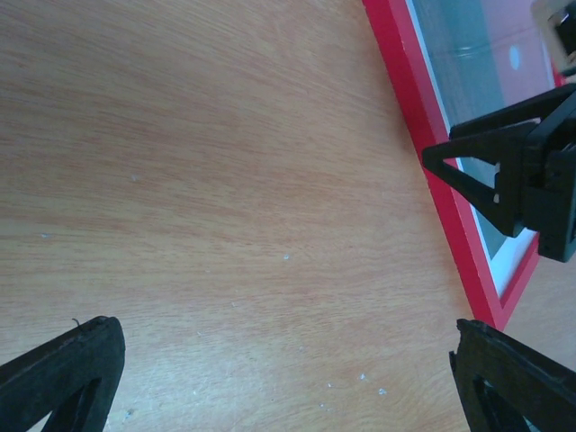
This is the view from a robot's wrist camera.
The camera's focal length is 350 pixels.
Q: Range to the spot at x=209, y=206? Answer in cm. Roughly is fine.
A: Around 19cm.
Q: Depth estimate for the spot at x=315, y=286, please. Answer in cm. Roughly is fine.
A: It's about 23cm away.
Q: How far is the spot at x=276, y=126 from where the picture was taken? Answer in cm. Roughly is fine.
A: That's 21cm.
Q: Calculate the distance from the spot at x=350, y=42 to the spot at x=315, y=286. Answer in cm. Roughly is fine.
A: About 17cm.
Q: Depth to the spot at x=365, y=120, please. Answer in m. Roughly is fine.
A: Close to 0.26m.
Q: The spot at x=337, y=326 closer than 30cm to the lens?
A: Yes.
